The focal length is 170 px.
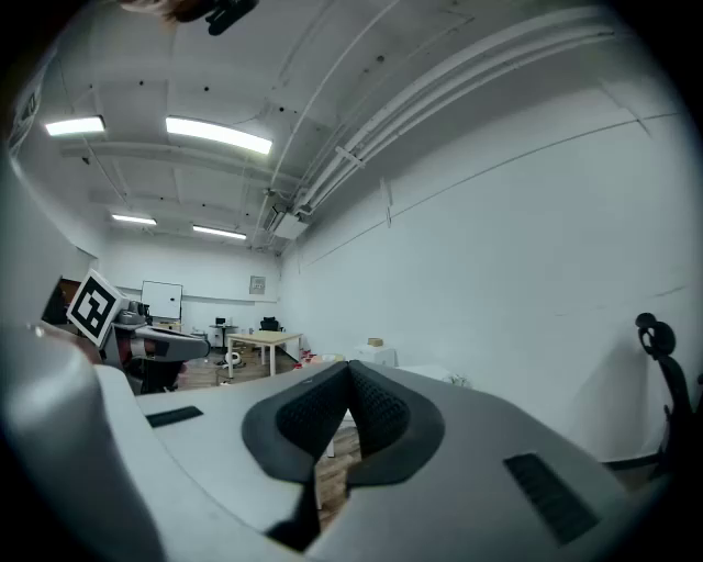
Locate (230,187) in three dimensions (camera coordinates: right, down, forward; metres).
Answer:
(-2.412, -1.806, 2.650)

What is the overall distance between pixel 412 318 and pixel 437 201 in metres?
1.083

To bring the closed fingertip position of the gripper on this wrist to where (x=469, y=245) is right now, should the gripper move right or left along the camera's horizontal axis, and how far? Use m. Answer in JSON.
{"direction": "right", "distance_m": 0.899}

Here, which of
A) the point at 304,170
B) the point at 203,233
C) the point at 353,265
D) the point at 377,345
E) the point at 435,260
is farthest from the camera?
the point at 203,233

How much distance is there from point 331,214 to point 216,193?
2.558m

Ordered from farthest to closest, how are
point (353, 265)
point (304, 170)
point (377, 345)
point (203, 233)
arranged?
point (203, 233)
point (304, 170)
point (353, 265)
point (377, 345)

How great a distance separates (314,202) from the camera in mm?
2395

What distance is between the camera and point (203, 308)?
12.094ft

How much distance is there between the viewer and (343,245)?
8.005 ft

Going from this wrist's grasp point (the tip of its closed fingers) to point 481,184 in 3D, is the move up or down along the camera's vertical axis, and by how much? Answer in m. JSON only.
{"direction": "up", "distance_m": 0.781}

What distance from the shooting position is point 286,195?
2.882 m

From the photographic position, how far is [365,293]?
1934mm

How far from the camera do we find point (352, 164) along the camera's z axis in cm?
170.1

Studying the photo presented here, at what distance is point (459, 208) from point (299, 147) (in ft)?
8.395

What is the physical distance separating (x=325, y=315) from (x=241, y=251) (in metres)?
3.839

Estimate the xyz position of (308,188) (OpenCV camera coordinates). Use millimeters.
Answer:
(-745, -1562, 2660)

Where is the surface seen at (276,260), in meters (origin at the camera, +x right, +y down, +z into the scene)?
(-2.462, -0.547, 5.208)

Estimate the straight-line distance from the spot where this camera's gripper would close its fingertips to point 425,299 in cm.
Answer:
138.2

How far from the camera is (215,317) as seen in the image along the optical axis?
3840 mm

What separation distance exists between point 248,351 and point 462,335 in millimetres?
4847

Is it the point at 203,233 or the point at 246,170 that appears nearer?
the point at 246,170

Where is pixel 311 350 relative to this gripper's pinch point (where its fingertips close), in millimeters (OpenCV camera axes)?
(-707, 1288, 2727)

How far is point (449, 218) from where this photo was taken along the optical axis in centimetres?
122.3

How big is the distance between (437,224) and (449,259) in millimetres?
339

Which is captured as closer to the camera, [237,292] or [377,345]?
[377,345]

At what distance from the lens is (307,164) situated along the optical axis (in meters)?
2.590

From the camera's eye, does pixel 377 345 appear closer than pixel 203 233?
Yes
